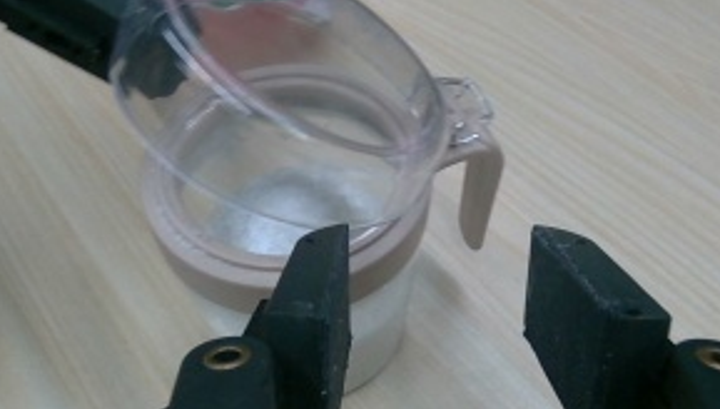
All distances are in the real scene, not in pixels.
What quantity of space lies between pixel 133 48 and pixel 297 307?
86 mm

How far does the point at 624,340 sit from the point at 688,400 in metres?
0.01

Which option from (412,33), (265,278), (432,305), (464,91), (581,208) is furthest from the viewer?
(412,33)

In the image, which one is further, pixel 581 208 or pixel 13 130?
pixel 13 130

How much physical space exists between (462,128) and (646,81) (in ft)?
0.73

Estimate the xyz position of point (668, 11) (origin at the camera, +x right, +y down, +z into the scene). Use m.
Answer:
(0.213, -0.133, 0.366)

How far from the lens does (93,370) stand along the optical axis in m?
0.21

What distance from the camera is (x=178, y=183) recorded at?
0.489 feet

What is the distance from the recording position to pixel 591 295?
0.07 metres

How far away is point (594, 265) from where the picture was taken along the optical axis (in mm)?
83

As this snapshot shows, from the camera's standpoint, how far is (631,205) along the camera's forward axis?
261 millimetres

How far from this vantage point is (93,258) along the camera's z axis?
0.24 meters

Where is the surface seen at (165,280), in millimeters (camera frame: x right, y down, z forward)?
(-82, 32, 232)

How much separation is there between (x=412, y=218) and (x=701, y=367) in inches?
3.36

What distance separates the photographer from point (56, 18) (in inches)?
5.48

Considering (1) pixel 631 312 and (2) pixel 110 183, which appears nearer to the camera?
(1) pixel 631 312

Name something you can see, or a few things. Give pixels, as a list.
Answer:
- lid [262, 86]

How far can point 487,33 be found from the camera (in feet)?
1.12
